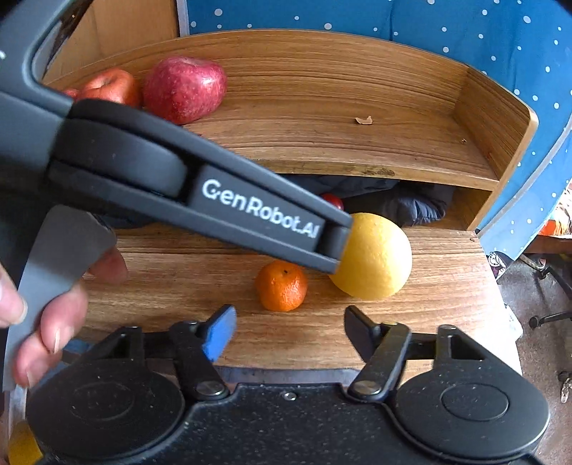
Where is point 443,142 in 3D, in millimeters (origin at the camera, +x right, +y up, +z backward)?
(135, 91, -193)

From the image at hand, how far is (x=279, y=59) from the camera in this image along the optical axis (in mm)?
195

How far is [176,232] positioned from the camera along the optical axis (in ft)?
0.703

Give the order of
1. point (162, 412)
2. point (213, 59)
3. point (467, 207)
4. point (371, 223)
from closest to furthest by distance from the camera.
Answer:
point (162, 412)
point (371, 223)
point (213, 59)
point (467, 207)

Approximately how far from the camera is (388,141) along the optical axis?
18.6 cm

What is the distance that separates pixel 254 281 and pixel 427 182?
160 mm

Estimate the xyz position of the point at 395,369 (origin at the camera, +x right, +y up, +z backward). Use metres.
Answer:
(0.030, -0.034, -0.065)

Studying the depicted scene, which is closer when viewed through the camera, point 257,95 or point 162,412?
point 162,412

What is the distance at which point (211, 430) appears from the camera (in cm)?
4.3

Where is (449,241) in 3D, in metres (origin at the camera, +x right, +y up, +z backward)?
(0.149, 0.005, -0.217)

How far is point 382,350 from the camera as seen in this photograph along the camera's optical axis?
7.6 cm

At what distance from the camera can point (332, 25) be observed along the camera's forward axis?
176mm

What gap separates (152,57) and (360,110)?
0.663 ft

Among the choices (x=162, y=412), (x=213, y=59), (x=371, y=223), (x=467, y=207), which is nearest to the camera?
(x=162, y=412)

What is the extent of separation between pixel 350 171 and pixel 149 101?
0.541ft

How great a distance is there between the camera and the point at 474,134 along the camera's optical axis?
19.5 cm

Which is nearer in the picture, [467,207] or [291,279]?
[291,279]

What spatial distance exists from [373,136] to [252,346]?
6.87 inches

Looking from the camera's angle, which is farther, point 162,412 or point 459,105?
point 459,105

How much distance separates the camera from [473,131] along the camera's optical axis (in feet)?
0.644

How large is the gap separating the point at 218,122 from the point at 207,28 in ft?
0.332

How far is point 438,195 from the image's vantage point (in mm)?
202

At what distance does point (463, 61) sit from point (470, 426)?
0.305 metres
